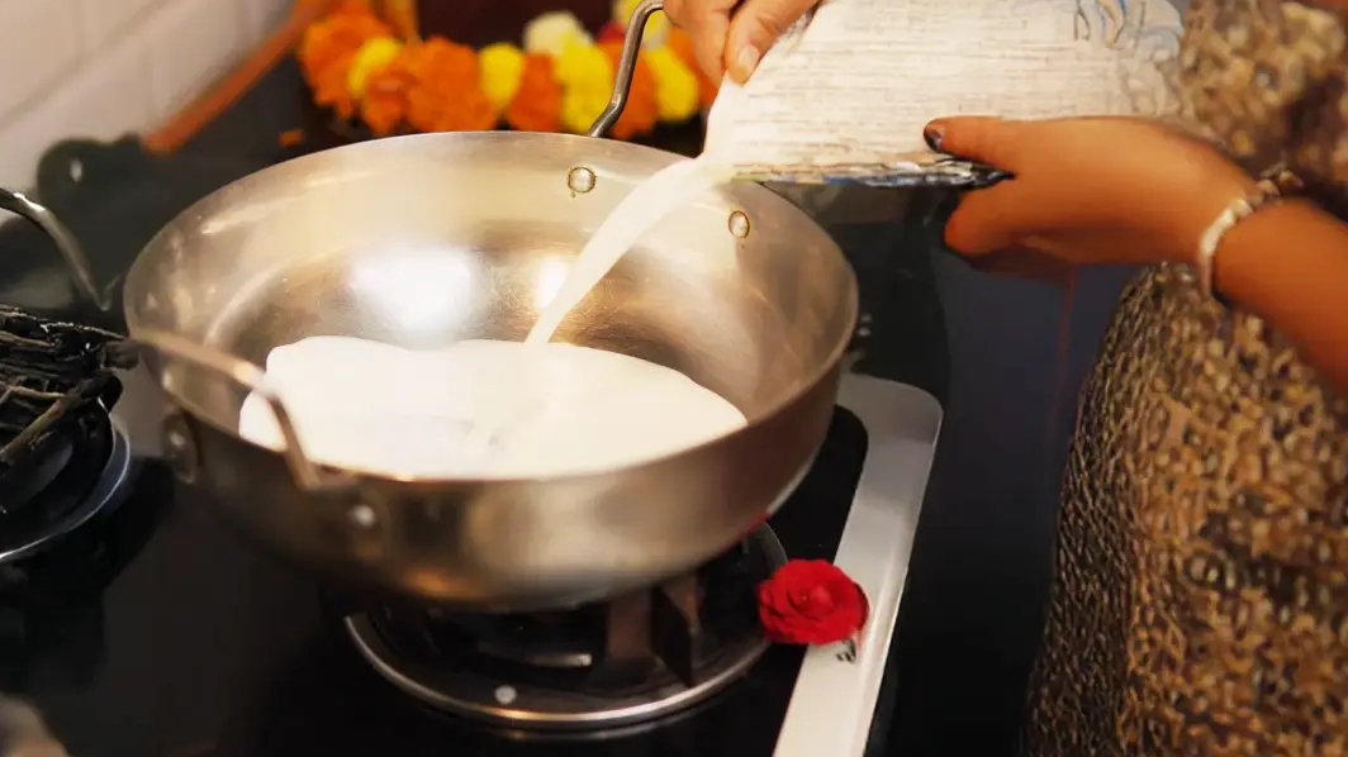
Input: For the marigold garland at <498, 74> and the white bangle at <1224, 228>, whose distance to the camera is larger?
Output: The marigold garland.
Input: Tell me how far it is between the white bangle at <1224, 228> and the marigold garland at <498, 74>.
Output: The distance is about 23.3 in.
